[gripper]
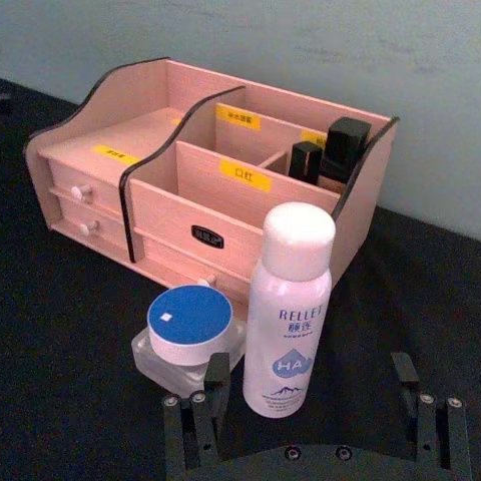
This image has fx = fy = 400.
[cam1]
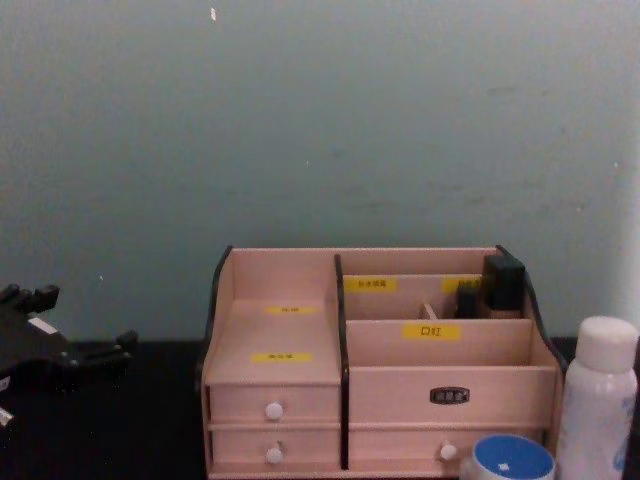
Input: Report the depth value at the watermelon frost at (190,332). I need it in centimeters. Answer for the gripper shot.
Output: 24.2 cm
